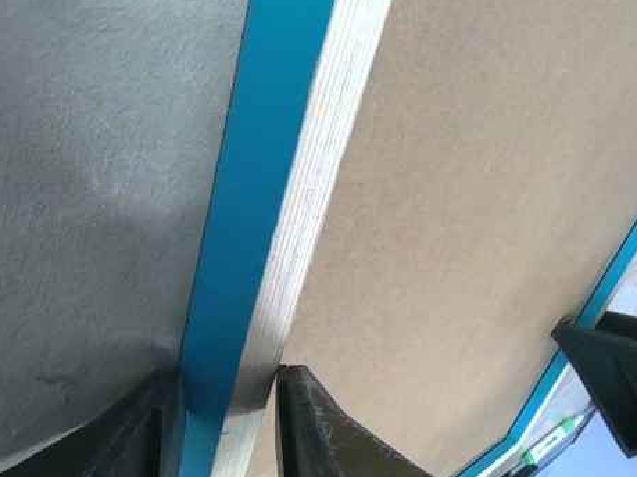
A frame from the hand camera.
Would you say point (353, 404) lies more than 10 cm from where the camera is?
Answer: yes
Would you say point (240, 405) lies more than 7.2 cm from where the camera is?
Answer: yes
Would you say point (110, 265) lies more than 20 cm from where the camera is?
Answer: no
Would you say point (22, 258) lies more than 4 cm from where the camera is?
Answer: yes
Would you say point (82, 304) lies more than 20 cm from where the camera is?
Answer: no
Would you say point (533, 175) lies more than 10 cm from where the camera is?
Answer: yes
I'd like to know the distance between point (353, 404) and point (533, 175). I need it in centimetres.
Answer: ~11.2 cm
